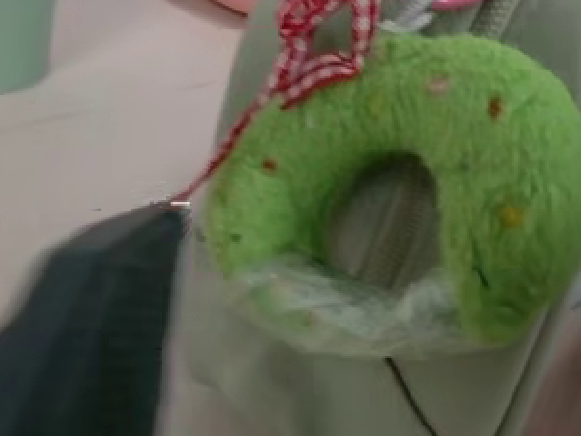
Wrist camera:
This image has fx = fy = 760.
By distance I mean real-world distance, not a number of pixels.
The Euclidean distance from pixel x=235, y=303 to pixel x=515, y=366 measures two inches.
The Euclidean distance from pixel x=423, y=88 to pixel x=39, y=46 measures eleven inches.
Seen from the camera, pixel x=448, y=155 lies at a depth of four inches.
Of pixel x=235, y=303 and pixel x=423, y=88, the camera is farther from pixel x=235, y=303.
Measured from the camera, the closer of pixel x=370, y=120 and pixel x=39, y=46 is pixel x=370, y=120.
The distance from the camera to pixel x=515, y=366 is five inches.
